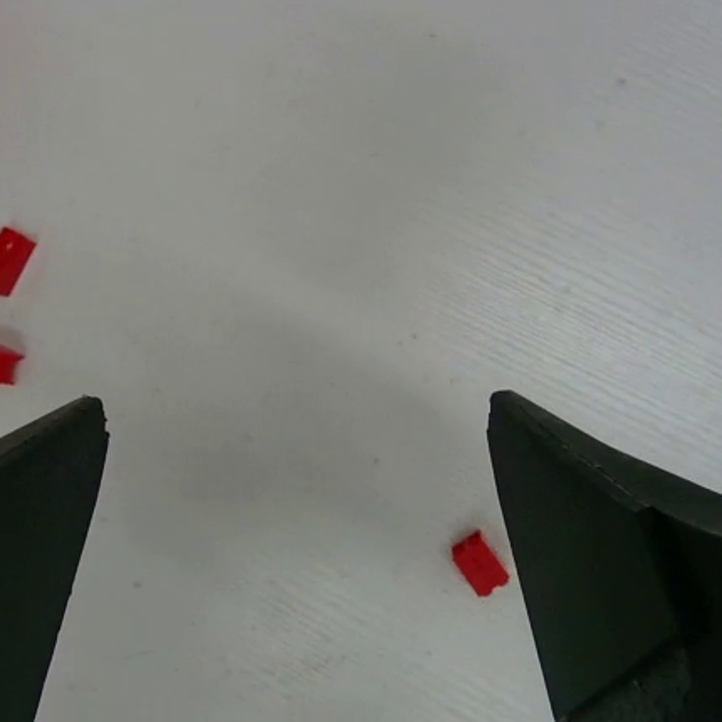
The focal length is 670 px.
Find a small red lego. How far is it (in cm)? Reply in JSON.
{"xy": [481, 566], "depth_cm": 27.8}
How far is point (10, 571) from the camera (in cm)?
10.3
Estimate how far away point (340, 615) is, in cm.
30.0
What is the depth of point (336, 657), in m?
0.30
